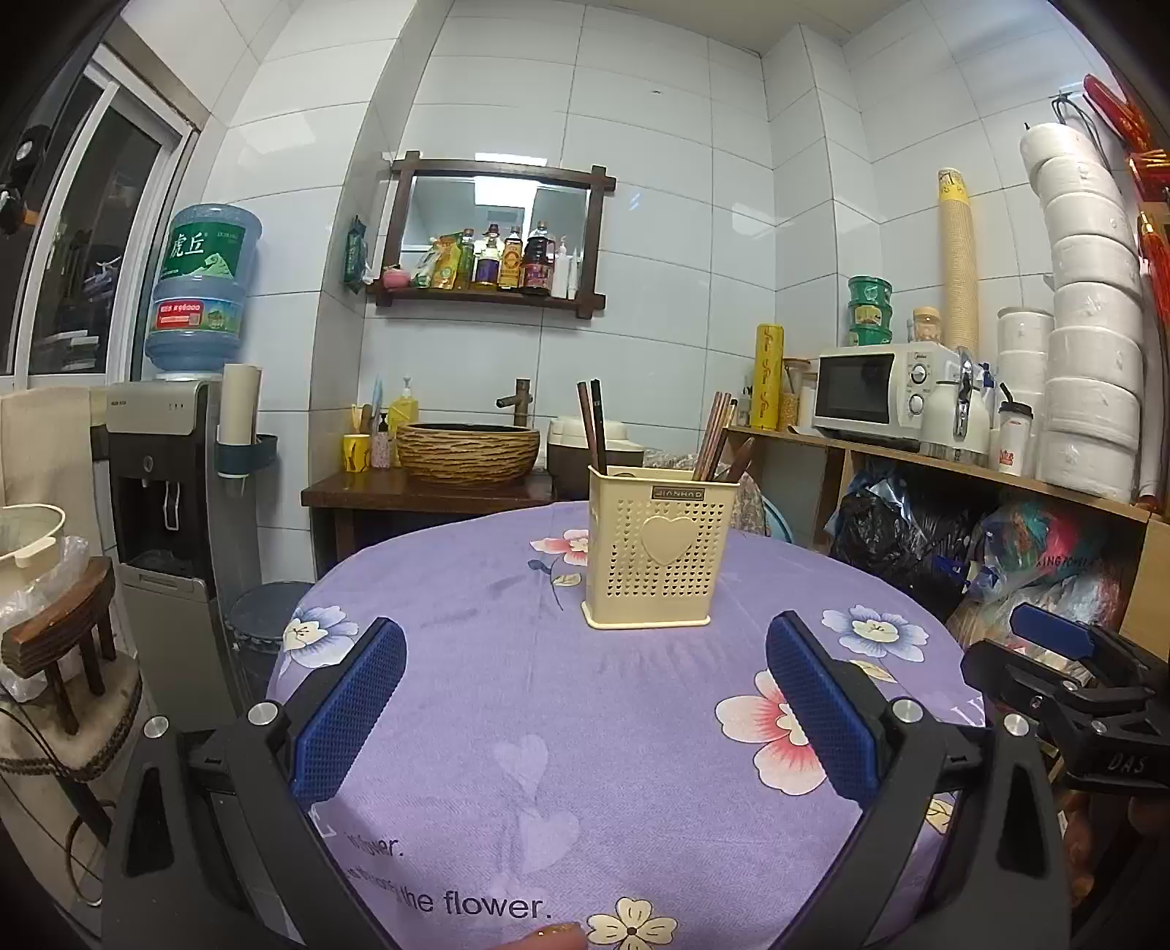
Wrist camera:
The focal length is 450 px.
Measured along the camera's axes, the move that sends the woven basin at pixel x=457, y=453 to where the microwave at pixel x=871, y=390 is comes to 103.8 cm to the right, 17.8 cm up and 0.4 cm back.
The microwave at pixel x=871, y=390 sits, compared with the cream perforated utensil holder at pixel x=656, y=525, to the right in the photo.
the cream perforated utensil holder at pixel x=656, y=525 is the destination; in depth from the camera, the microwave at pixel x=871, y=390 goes closer
